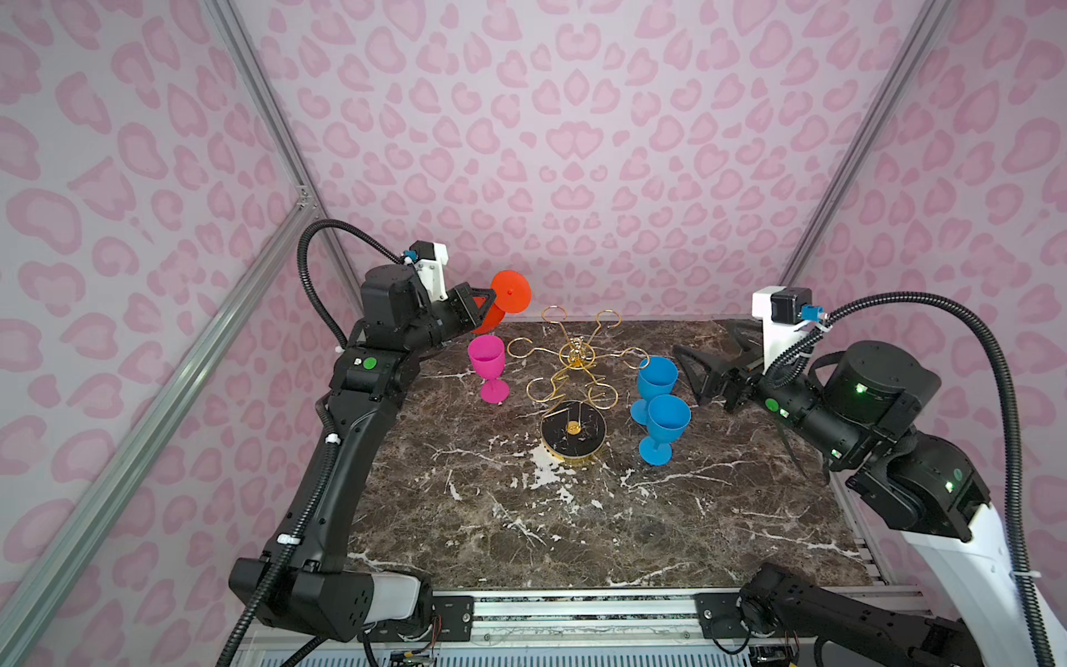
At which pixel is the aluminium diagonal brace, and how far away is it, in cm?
(141, 433), 55.2 cm
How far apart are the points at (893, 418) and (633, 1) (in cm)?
77.6
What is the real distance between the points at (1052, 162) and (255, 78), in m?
1.264
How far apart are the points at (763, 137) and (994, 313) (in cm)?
51.8
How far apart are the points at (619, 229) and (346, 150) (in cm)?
64.3
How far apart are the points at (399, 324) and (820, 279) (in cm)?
103.1
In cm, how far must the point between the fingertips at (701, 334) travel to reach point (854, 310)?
17.4
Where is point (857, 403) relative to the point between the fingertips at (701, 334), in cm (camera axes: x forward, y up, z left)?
-17.5, -6.8, -7.3
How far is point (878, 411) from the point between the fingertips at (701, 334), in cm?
21.3
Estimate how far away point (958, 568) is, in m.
0.369
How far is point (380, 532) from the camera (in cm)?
84.9
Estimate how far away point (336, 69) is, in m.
0.784
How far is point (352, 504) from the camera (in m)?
0.442
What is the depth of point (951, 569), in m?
0.374
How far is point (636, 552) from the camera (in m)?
0.822
